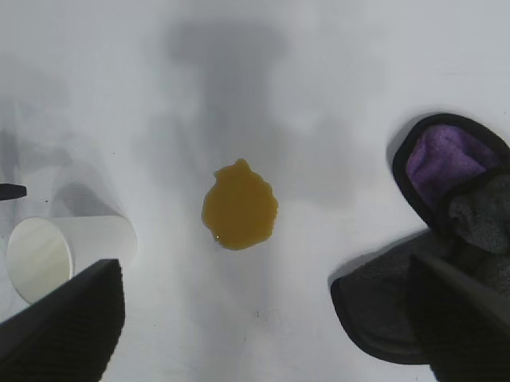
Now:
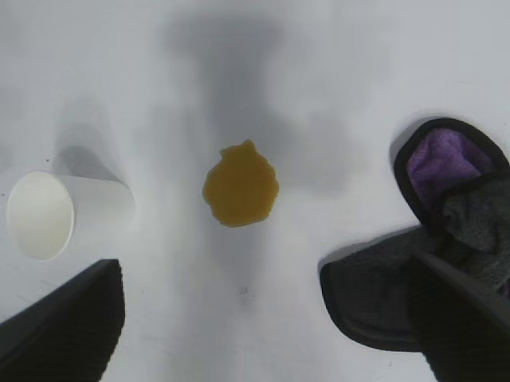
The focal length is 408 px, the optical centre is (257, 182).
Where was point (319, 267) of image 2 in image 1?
[329, 284]
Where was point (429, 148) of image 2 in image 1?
[427, 147]
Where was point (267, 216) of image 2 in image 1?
[270, 234]
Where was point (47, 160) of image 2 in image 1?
[46, 201]
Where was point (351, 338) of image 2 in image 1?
[370, 354]
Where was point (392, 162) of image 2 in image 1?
[390, 164]
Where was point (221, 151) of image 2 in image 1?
[215, 173]
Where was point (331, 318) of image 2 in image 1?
[348, 335]
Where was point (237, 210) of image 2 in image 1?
[238, 232]
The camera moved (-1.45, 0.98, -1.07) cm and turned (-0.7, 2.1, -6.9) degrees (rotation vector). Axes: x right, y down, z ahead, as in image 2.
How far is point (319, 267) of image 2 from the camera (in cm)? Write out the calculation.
In image 1: (329, 284)
Lens distortion: small
With the camera's turn undone = (329, 284) rotated by (0.7, -2.1, 6.9) degrees = (301, 285)
Shift in x = 301 - 319 = -18 px
Pixels from centre = 301 - 257 = 44 px
Depth = (focal length × move right - pixels from centre × move ahead) / shift = (408 × (-1.45) - 44 × (-1.07)) / (-18) = (-591.6 - (-47.08)) / (-18) = -544.52 / (-18) = 30.3 cm
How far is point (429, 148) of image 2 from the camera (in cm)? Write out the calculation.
In image 1: (427, 147)
Lens distortion: small
With the camera's turn undone = (427, 147) rotated by (0.7, -2.1, 6.9) degrees = (413, 162)
Shift in x = 413 - 429 = -16 px
Pixels from centre = 413 - 257 = 156 px
Depth = (focal length × move right - pixels from centre × move ahead) / shift = (408 × (-1.45) - 156 × (-1.07)) / (-16) = (-591.6 - (-166.92)) / (-16) = -424.68 / (-16) = 26.5 cm
